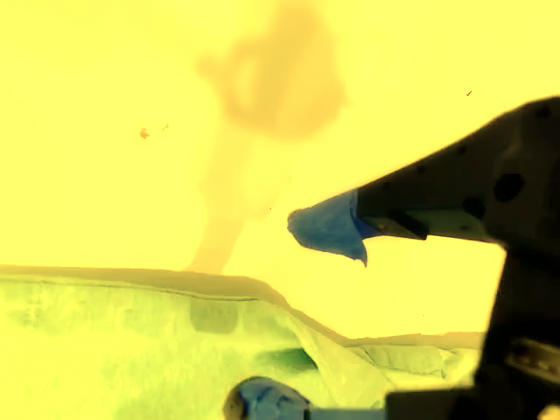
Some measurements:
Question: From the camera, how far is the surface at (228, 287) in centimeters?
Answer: Around 15.2 cm.

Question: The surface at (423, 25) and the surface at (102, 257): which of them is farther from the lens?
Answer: The surface at (423, 25).

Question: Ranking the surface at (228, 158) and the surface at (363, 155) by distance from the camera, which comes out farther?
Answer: The surface at (363, 155).

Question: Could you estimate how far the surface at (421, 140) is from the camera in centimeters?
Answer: Around 19.2 cm.

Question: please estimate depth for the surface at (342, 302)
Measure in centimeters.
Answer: Around 19.6 cm.

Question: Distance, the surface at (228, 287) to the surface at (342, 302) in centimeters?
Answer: Around 7.5 cm.

